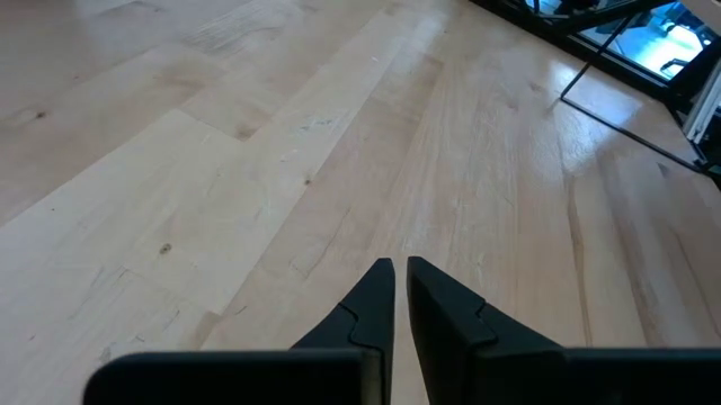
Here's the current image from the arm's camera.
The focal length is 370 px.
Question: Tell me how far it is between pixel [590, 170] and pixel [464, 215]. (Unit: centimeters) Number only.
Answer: 19.5

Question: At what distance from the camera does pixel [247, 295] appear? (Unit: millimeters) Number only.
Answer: 164

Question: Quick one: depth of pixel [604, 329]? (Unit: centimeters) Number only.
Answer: 22.8

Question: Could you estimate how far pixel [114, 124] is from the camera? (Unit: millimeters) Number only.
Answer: 198

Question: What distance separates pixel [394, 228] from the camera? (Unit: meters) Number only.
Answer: 0.220

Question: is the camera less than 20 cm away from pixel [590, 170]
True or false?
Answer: false

